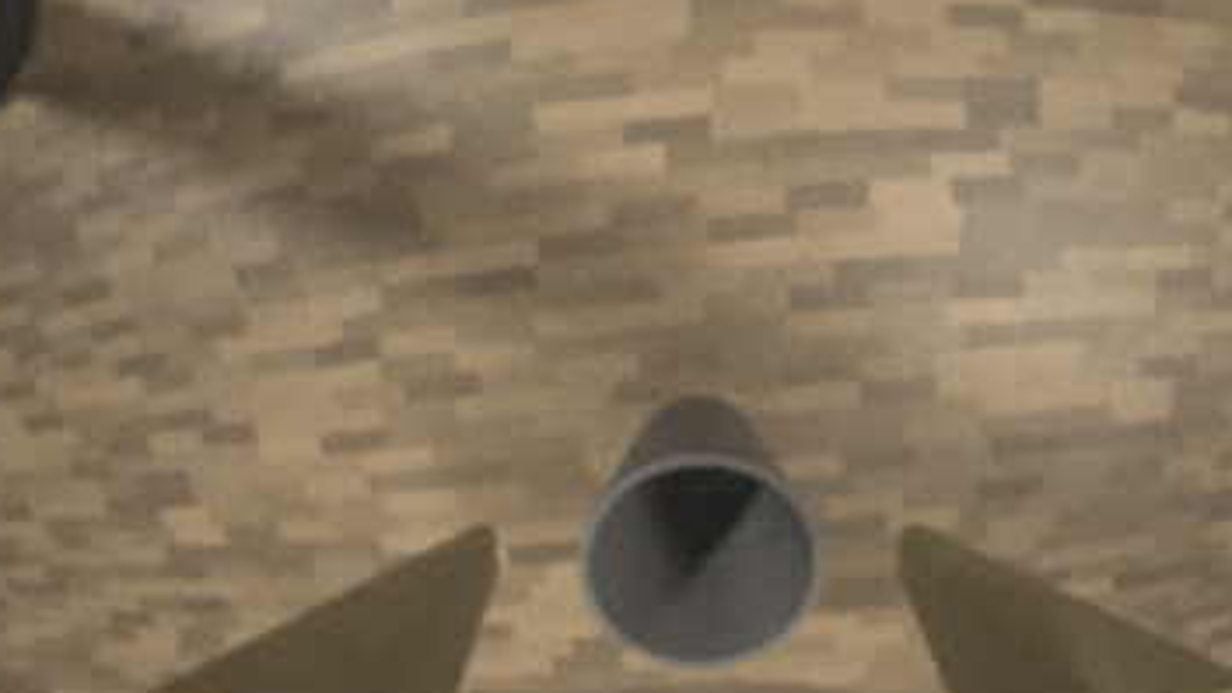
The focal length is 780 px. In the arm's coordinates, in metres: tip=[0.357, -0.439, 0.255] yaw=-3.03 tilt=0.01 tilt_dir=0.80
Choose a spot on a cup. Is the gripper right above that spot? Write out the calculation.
Cup: pixel (701, 544)
Going straight down, the gripper lands at: (692, 325)
Offset right in the image ≈ 0.003 m
Offset up in the image ≈ -0.079 m
Image right, in the arm's axes = (cos(yaw), sin(yaw)) = (cos(-3.03), sin(-3.03)) = (-0.994, -0.111)
Image up, in the arm's axes = (-sin(yaw), cos(yaw)) = (0.111, -0.994)
Move = offset right × image right + offset up × image up = 0.003 × (-0.994, -0.111) + (-0.079) × (0.111, -0.994) = (-0.012, 0.078) m
Goal = tip + move = (0.357, -0.439) + (-0.012, 0.078) = (0.345, -0.361) m
Distance to move = √((-0.012)² + 0.078²) = 0.079 m
Lined up (within 0.02 m)? 0.079 ≥ 0.02, so no
